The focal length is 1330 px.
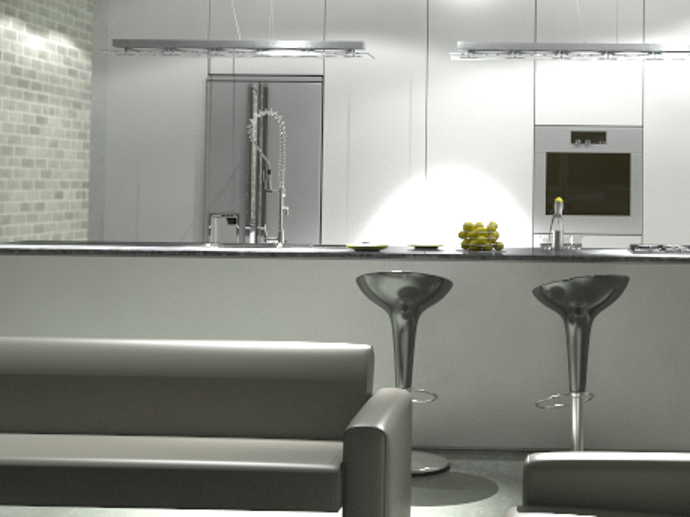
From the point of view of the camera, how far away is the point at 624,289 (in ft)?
20.0

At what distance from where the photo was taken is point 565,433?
6.67 metres

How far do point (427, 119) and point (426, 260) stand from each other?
2.07 metres

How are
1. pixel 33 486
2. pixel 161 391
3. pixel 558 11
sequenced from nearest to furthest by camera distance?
pixel 33 486, pixel 161 391, pixel 558 11

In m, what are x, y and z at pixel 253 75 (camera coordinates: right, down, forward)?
(-0.60, -1.21, 8.87)

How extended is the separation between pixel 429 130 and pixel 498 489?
326cm

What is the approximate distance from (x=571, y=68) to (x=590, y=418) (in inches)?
106

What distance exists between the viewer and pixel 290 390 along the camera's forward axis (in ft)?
16.8

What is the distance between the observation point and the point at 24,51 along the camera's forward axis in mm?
9641

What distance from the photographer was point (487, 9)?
334 inches

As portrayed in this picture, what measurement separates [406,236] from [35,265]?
2.54 meters

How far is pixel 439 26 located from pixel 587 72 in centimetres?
100

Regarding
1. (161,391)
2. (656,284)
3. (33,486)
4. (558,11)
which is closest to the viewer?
(33,486)

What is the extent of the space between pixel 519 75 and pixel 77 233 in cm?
335

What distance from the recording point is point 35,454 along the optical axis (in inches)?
182

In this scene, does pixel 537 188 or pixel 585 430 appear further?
pixel 537 188

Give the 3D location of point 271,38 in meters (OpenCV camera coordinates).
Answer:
(-0.48, -1.44, 8.71)

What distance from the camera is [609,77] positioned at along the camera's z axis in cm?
840

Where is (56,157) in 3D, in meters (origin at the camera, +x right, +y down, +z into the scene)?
(-2.01, -0.72, 9.64)

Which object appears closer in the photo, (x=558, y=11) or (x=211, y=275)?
(x=211, y=275)

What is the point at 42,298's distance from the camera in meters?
7.03

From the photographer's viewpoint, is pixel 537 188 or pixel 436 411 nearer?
pixel 436 411

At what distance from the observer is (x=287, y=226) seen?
28.6ft
